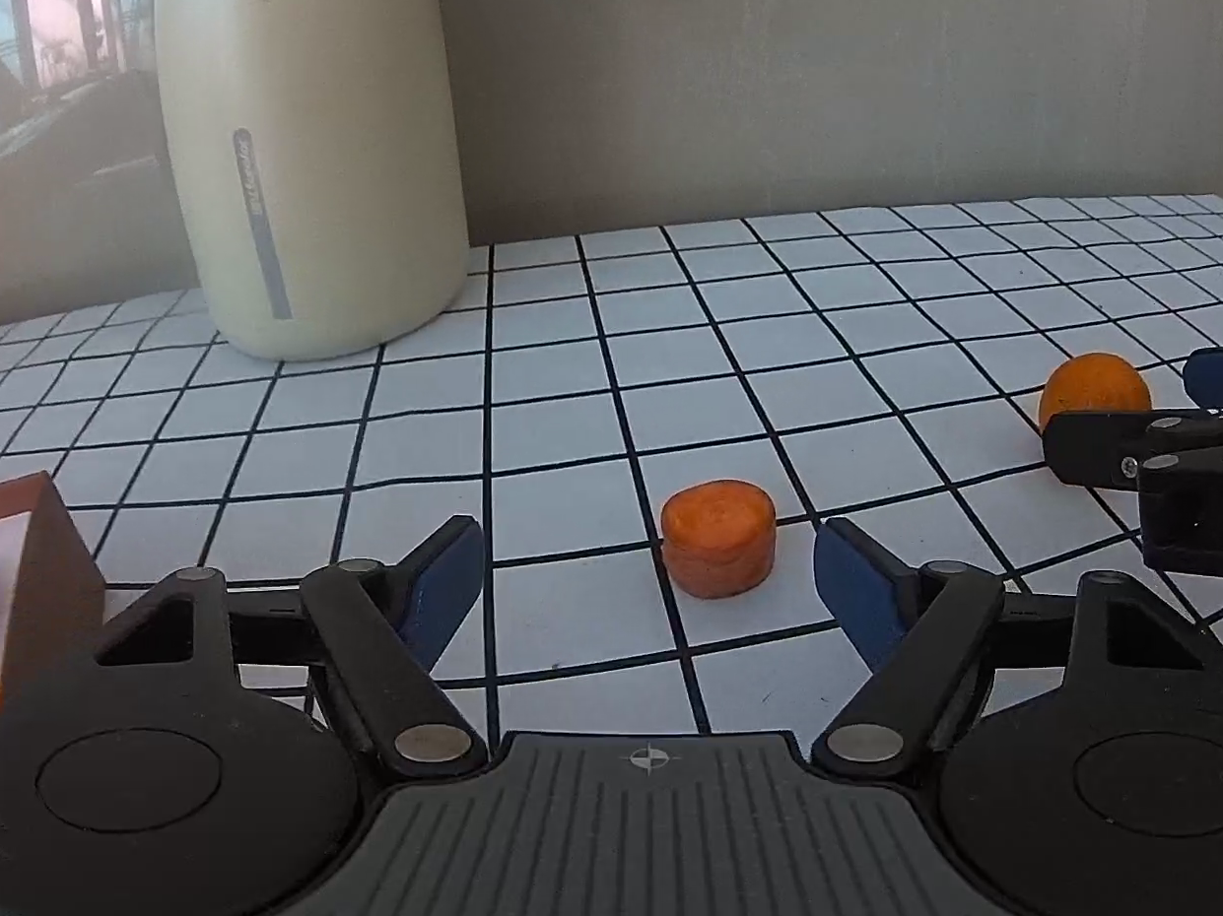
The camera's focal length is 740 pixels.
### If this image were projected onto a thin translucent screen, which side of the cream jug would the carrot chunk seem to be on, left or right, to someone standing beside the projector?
right

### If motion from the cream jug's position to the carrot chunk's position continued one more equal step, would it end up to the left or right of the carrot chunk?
right

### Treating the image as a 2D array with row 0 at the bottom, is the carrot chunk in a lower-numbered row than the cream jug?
yes

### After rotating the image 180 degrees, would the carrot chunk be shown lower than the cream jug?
no

